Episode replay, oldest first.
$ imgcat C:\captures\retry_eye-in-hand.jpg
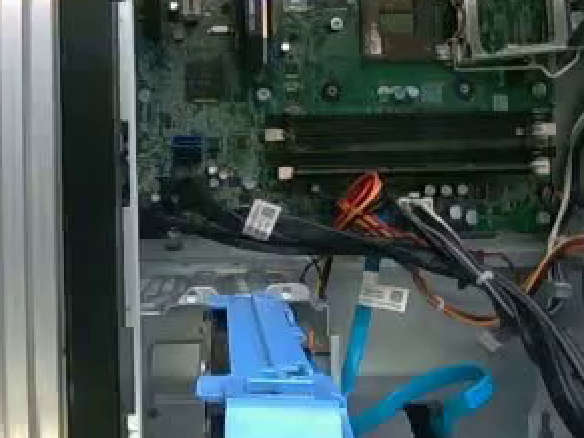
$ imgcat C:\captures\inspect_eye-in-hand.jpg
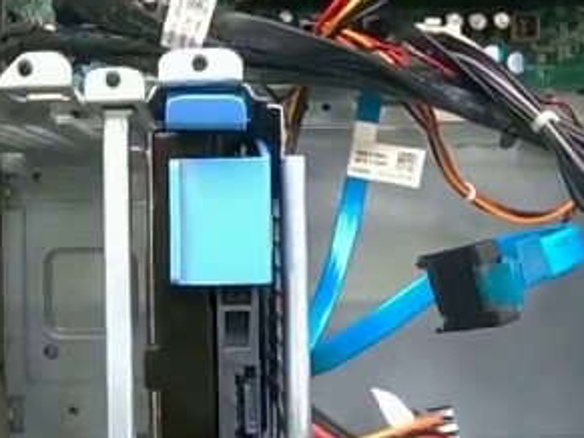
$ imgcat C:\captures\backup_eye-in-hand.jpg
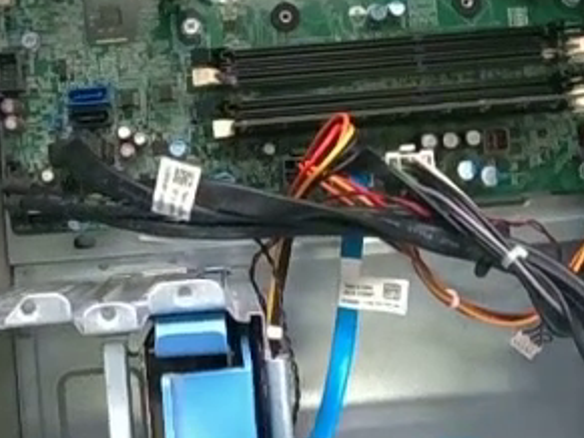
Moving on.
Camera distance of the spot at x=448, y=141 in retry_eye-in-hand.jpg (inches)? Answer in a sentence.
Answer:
The spot at x=448, y=141 in retry_eye-in-hand.jpg sits 17.7 in from the camera.
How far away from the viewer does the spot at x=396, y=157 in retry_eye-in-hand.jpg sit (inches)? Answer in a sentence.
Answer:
From the lens, the spot at x=396, y=157 in retry_eye-in-hand.jpg is about 17.5 in away.
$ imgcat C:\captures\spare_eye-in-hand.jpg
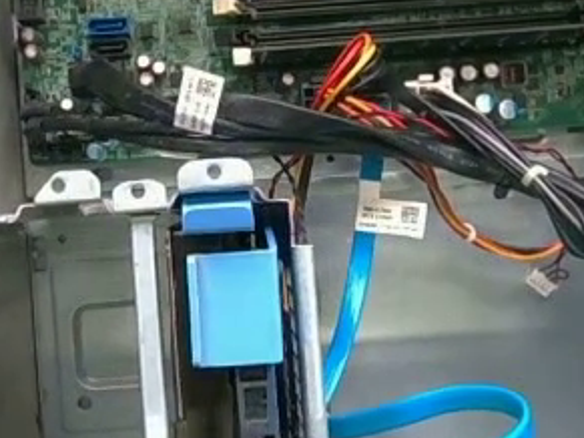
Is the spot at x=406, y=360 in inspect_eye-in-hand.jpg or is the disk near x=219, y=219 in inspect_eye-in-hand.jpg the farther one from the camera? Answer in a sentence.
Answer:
Between the spot at x=406, y=360 in inspect_eye-in-hand.jpg and the disk near x=219, y=219 in inspect_eye-in-hand.jpg, the object deeper in the scene is the spot at x=406, y=360 in inspect_eye-in-hand.jpg.
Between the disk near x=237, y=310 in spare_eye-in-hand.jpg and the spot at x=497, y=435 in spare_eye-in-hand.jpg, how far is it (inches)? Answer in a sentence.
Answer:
Going straight from the spot at x=497, y=435 in spare_eye-in-hand.jpg to the disk near x=237, y=310 in spare_eye-in-hand.jpg covers 8.2 in.
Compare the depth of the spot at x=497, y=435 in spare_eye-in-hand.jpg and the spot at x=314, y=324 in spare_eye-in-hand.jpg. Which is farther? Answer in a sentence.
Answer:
Depth comparison of the spot at x=497, y=435 in spare_eye-in-hand.jpg and the spot at x=314, y=324 in spare_eye-in-hand.jpg: the farther is the spot at x=497, y=435 in spare_eye-in-hand.jpg.
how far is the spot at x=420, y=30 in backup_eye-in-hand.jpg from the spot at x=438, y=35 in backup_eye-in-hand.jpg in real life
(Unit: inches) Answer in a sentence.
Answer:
The distance separating the spot at x=438, y=35 in backup_eye-in-hand.jpg and the spot at x=420, y=30 in backup_eye-in-hand.jpg is roughly 0.3 in.
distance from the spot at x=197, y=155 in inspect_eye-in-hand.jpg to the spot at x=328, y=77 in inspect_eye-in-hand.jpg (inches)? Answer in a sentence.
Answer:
The estimated distance from the spot at x=328, y=77 in inspect_eye-in-hand.jpg to the spot at x=197, y=155 in inspect_eye-in-hand.jpg is 3.5 in.
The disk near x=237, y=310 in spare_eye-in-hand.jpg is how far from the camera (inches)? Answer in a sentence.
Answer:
The disk near x=237, y=310 in spare_eye-in-hand.jpg appears at a camera distance of 7.3 in.
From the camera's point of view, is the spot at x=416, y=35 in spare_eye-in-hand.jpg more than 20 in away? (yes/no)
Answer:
no
